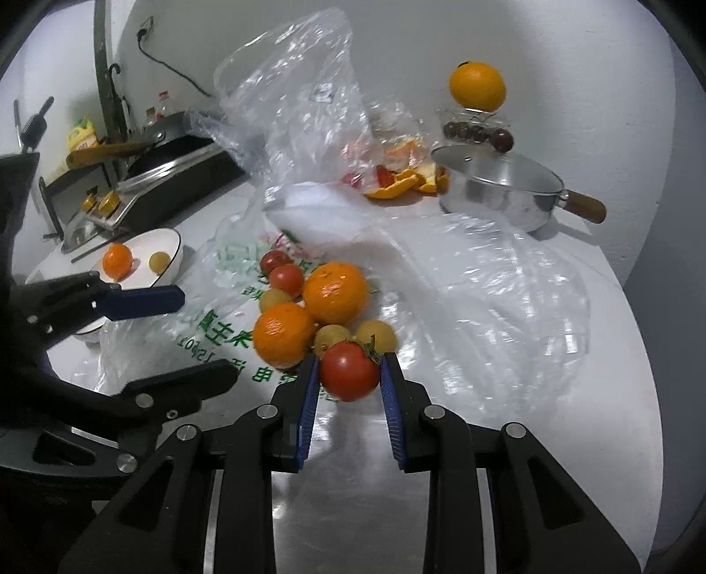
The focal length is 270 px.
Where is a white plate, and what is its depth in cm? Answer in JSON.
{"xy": [165, 239], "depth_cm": 27.1}
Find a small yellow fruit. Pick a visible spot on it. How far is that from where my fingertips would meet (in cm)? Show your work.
Where the fingertips would meet: at (351, 363), depth ≈ 12.9 cm
Small yellow fruit: at (386, 339), depth ≈ 15.5 cm
Forward = object depth - fingertip depth = 15.5 - 12.9 = 2.6 cm
Right of the fingertips ≈ 2.1 cm
Down from the fingertips ≈ -0.7 cm
Straight-line distance = √(forward² + right² + down²) = √(2.6² + 2.1² + (-0.7)²) = 3.4 cm
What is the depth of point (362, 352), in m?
0.12
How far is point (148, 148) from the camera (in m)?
0.39
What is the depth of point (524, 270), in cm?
10.8
